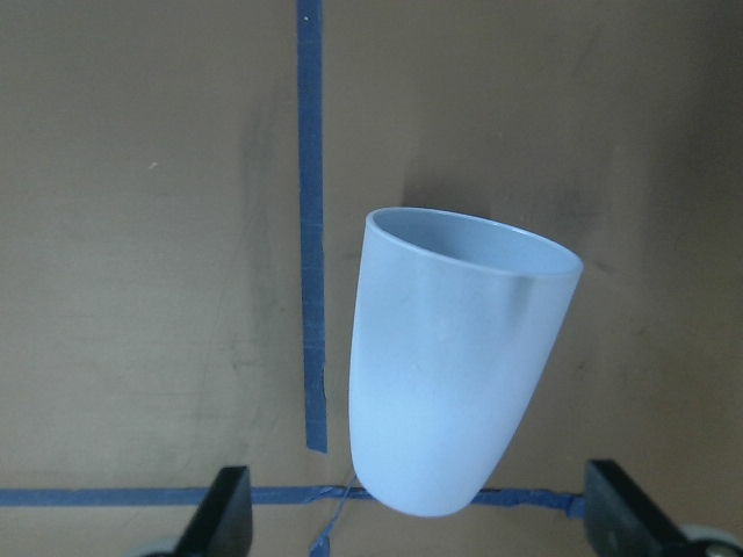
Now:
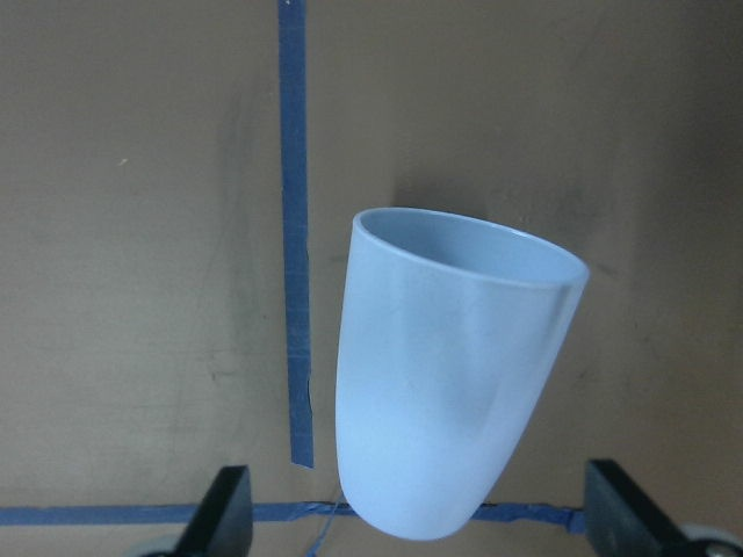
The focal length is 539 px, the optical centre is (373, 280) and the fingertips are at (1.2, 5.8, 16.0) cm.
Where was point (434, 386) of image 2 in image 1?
[440, 369]
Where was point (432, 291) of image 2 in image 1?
[439, 282]
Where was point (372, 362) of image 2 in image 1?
[384, 348]
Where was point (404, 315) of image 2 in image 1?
[413, 304]
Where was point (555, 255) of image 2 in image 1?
[553, 252]
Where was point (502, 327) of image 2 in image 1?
[502, 315]
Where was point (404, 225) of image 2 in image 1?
[413, 223]
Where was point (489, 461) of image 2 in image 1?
[491, 441]
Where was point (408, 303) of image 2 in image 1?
[416, 293]
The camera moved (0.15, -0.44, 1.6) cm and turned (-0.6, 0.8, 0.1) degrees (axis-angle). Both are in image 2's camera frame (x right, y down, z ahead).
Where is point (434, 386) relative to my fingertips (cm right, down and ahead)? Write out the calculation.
Match in image 1: (440, 369)
Lens distortion: small
With the camera's turn undone = (440, 369) rotated by (0.6, -0.8, -0.1) degrees = (432, 363)
Disparity in y = 363 − 386 = -23 px
Pixels from centre = 363 − 280 = 83 px
Depth = (focal length × move down − pixels from centre × move ahead) ÷ disparity = (539 × (-0.44) − 83 × 1.6) ÷ (-23) = (-237.16 − 132.8) ÷ (-23) = -369.96 ÷ (-23) = 16.1 cm
Right of the camera = (x − centre x) × depth ÷ focal length = (434 − 373) × 16.1 ÷ 539 = 1.8 cm
Down from the camera = (y − centre y) × depth ÷ focal length = (386 − 280) × 16.1 ÷ 539 = 3.2 cm
From the fingertips = (right, down, depth) − fingertips = (1.8, 3.2, 16.1) − (1.2, 5.8, 16.0) = (0.6, -2.6, 0.1) cm
Would the fingertips close on that exact spot? no
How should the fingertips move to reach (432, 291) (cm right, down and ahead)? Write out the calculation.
Match in image 1: (439, 282)
Lens distortion: small
With the camera's turn undone = (439, 282) rotated by (0.6, -0.8, -0.1) degrees = (431, 276)
Disparity in y = 276 − 291 = -15 px
Pixels from centre = 276 − 280 = -4 px
Depth = (focal length × move down − pixels from centre × move ahead) ÷ disparity = (539 × (-0.44) − (-4) × 1.6) ÷ (-15) = (-237.16 − (-6.4)) ÷ (-15) = -230.76 ÷ (-15) = 15.4 cm
Right of the camera = (x − centre x) × depth ÷ focal length = (432 − 373) × 15.4 ÷ 539 = 1.7 cm
Down from the camera = (y − centre y) × depth ÷ focal length = (291 − 280) × 15.4 ÷ 539 = 0.3 cm
From the fingertips = (right, down, depth) − fingertips = (1.7, 0.3, 15.4) − (1.2, 5.8, 16.0) = (0.5, -5.5, -0.6) cm
Would the fingertips close on that exact spot? no
